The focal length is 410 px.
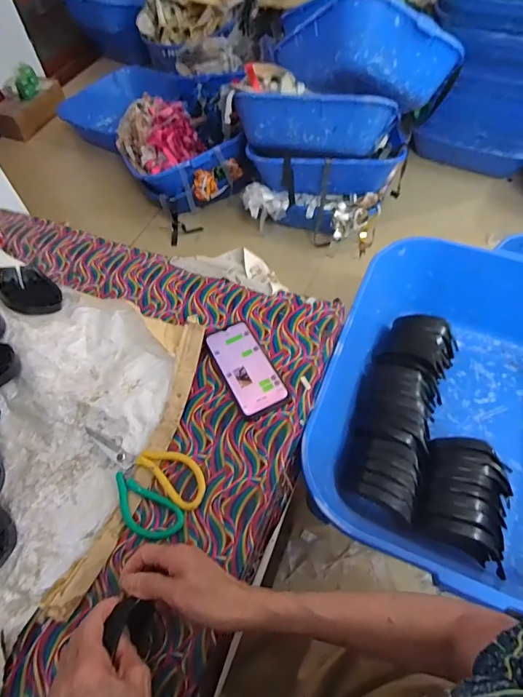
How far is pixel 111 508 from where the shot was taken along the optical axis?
0.526 metres

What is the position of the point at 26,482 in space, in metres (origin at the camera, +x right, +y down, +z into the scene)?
(-0.316, 0.181, 0.555)

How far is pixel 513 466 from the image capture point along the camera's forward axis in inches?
30.10

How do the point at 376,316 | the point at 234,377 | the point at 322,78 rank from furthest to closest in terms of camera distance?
the point at 322,78, the point at 376,316, the point at 234,377

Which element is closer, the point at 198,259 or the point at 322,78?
the point at 198,259

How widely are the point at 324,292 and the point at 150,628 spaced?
1.515 metres

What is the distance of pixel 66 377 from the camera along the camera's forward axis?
613mm

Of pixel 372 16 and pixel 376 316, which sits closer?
pixel 376 316

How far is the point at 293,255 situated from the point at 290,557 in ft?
3.943

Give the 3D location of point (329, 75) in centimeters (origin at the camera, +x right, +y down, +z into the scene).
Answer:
(23.5, -94.2, 141.9)

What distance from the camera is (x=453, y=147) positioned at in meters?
1.888

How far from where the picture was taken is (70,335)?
0.655 m

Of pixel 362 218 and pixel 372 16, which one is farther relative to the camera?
pixel 362 218

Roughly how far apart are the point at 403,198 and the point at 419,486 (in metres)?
1.522

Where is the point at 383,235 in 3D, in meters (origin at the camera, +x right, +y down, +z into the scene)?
(0.554, -0.515, 1.872)

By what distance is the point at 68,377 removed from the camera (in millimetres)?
615

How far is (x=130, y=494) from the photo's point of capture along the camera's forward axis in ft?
1.750

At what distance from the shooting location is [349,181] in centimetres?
159.8

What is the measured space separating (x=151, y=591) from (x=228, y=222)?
1.747 meters

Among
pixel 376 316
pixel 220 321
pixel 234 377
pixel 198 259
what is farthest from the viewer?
pixel 376 316

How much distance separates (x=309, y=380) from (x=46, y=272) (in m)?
0.529

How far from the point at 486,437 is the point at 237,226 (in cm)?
149.6

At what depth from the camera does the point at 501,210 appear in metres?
1.807
